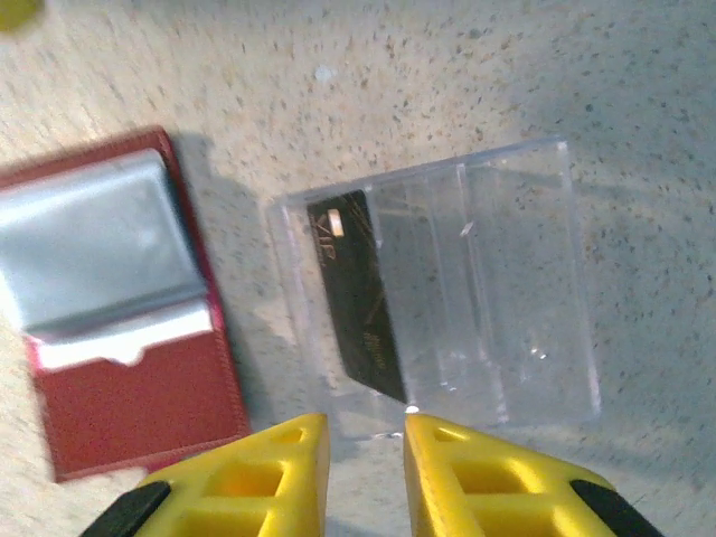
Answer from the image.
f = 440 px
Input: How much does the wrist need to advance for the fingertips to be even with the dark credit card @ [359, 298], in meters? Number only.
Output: 0.088
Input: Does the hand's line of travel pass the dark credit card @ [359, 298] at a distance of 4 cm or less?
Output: Yes.
